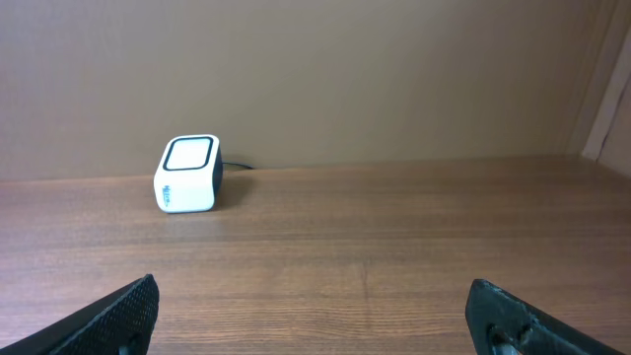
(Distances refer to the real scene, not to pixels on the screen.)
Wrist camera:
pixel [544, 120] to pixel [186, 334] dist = 70.8 cm
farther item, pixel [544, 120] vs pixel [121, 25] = pixel [544, 120]
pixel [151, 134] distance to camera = 60.9 cm
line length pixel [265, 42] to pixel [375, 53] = 19.1 cm
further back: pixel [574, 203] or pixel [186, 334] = pixel [574, 203]
